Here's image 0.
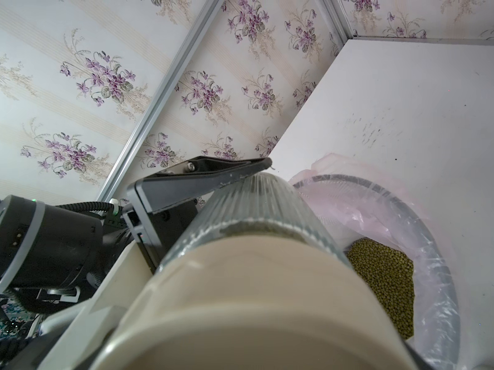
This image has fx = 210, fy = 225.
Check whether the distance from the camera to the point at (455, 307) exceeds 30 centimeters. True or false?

False.

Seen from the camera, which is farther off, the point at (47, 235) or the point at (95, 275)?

Of the pair the point at (47, 235) and the point at (95, 275), the one farther out is the point at (95, 275).

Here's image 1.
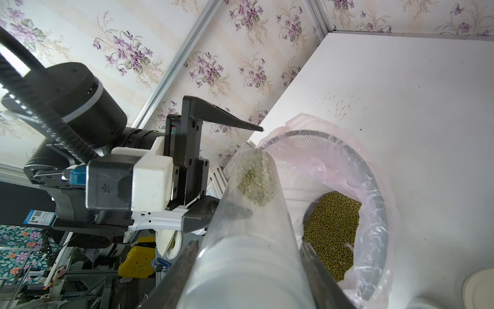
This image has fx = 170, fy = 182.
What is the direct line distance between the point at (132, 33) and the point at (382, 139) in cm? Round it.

The actual distance between the point at (132, 33) and the point at (382, 139) is close to 73 centimeters.

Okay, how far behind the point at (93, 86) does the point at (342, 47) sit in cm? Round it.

The depth of the point at (342, 47) exceeds that of the point at (93, 86) by 47 centimeters.

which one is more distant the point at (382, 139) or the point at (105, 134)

Of the two, the point at (382, 139) and the point at (105, 134), the farther is the point at (382, 139).

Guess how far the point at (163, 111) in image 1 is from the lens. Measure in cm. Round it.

Seen from the camera, the point at (163, 111) in image 1 lies at a depth of 63 centimeters.

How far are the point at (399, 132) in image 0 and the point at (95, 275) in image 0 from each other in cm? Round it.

The 3D distance between the point at (399, 132) in image 0 and the point at (95, 275) in image 0 comes to 59 centimeters.

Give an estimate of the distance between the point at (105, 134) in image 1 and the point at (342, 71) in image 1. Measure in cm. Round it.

The actual distance between the point at (105, 134) in image 1 and the point at (342, 71) in image 1 is close to 66 centimeters.

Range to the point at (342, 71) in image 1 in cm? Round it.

The photo places the point at (342, 71) in image 1 at a depth of 59 centimeters.

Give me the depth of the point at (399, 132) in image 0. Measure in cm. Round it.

The z-distance from the camera to the point at (399, 132) in image 0 is 47 centimeters.

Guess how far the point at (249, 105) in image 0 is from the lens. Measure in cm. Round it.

Judging by eye, the point at (249, 105) in image 0 is 69 centimeters from the camera.

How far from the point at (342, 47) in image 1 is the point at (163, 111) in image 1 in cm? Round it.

The distance separating the point at (163, 111) in image 1 and the point at (342, 47) in image 1 is roughly 68 centimeters.

